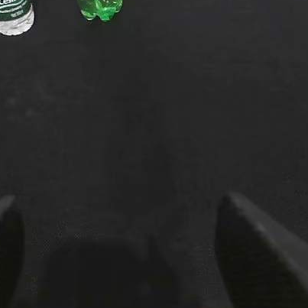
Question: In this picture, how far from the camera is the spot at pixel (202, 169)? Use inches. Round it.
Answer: That's 14 inches.

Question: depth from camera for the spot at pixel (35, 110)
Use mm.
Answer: 398 millimeters, roughly.

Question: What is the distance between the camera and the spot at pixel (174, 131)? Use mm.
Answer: Maybe 383 millimeters.

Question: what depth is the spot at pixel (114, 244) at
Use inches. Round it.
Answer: Around 13 inches.

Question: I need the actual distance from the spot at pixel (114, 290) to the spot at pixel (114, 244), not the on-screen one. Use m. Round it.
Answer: I get 0.04 meters.

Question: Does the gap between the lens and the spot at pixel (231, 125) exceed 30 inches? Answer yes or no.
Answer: No

